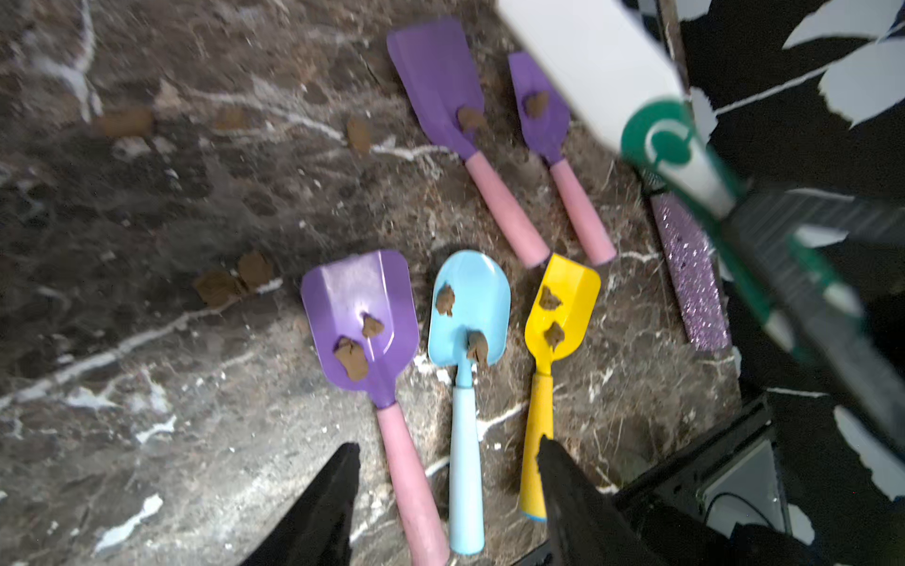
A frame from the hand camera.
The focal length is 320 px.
If each object's y is its pixel distance from the top edge of the image, which is nearer zero, the purple trowel at <545, 130> or the pink handle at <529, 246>?
=> The purple trowel
If the photo were flipped upside down, which of the pink handle or the purple trowel at <545, 130> would end up nearer the bottom edge?
=> The purple trowel
